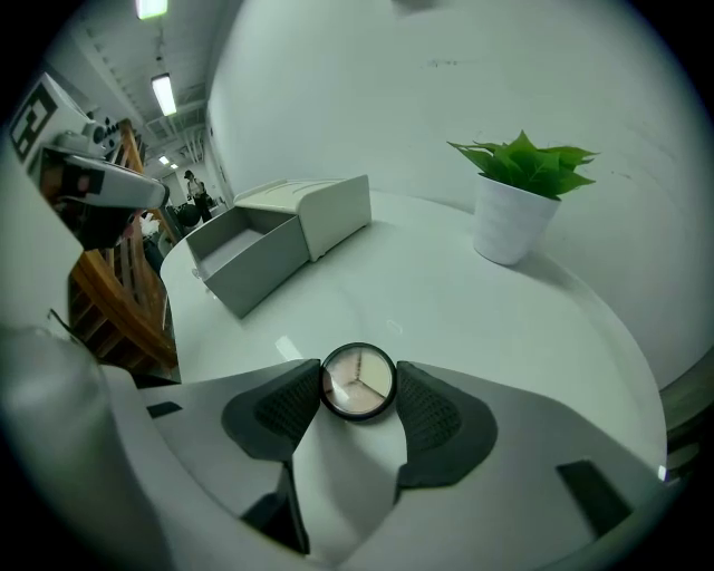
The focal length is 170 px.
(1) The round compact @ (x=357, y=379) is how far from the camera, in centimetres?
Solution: About 9.5 cm.
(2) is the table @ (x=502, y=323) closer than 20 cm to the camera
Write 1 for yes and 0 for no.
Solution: 1
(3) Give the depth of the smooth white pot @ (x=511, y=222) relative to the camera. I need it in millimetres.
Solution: About 144 mm from the camera.
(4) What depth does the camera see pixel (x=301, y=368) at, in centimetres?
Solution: 7.9 cm or so.
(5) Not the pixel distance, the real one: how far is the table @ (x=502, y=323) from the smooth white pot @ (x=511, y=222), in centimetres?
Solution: Roughly 11.2 cm.
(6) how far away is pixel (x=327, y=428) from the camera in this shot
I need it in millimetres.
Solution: I'd estimate 90 mm.
